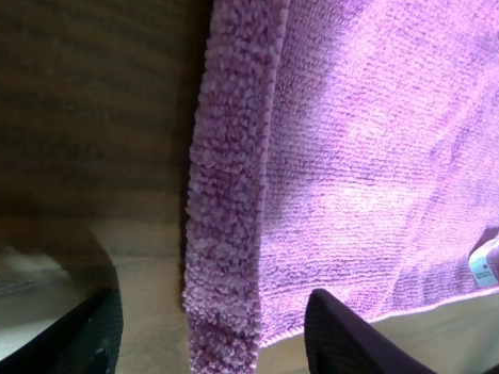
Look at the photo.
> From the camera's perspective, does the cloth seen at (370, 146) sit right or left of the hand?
Right.
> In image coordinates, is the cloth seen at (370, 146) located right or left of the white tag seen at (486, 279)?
Left.
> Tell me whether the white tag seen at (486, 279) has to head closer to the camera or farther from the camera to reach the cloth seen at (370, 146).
Closer.
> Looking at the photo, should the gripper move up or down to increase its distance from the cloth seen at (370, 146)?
Down.
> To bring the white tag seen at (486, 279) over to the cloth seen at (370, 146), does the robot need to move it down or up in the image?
Up.
